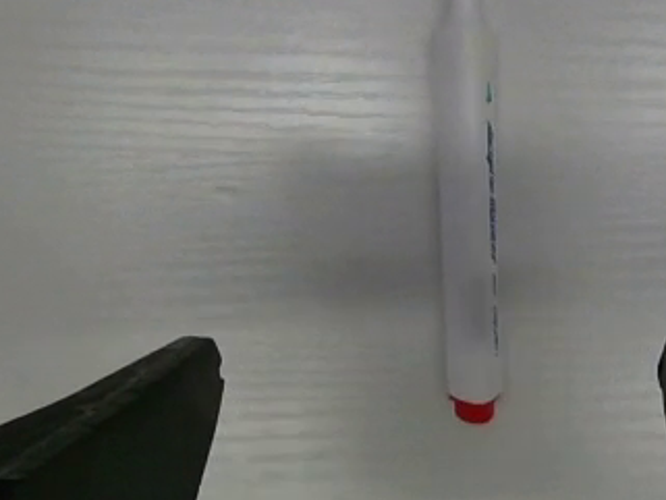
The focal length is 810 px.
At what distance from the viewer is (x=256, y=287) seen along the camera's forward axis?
0.660 ft

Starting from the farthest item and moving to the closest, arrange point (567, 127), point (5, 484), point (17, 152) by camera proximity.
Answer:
point (17, 152)
point (567, 127)
point (5, 484)

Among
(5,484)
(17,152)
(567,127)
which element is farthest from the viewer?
(17,152)

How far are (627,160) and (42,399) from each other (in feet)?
0.508

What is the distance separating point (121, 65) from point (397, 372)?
9.6 centimetres

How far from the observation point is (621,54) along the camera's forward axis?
0.177m

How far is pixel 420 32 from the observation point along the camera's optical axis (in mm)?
183

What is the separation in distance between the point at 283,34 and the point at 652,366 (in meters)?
0.118

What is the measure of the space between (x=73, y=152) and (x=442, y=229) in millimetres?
88

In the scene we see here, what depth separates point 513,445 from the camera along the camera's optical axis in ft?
0.656

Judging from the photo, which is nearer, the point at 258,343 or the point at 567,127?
the point at 567,127

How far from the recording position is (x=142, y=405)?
0.123 metres

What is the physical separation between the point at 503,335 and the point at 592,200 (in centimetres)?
3.9

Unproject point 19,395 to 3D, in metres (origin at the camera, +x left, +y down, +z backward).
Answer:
(0.076, 0.036, -0.216)

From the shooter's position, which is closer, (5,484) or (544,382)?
(5,484)

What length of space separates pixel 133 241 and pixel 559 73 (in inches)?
4.23

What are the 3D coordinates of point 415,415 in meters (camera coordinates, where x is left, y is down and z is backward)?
(-0.021, 0.042, -0.202)

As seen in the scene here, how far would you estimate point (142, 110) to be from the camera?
0.196 metres

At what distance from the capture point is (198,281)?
203 millimetres

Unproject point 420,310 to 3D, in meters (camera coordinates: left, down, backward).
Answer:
(-0.021, 0.015, -0.196)

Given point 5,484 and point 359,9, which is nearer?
point 5,484

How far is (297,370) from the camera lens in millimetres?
204

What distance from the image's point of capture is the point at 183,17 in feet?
0.625
